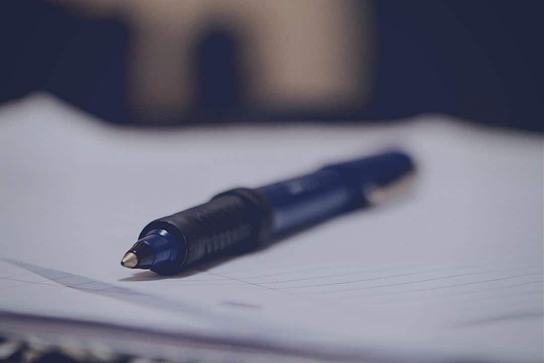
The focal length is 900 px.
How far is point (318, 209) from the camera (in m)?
0.237
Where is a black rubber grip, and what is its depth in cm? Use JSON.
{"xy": [218, 226], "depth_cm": 19.0}
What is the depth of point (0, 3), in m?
0.365
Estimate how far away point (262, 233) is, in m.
0.205
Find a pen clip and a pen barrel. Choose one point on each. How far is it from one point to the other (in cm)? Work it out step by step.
Pen clip: at (389, 190), depth ≈ 28.1 cm
Pen barrel: at (331, 190), depth ≈ 24.7 cm
Difference in the image plane ≈ 2.0 cm
Depth difference = 28.1 − 24.7 = 3.4 cm
Total distance = √(difference in the image plane² + depth difference²) = √(2.0² + 3.4²) = 3.9 cm
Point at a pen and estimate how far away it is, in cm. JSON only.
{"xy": [264, 212], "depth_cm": 20.7}
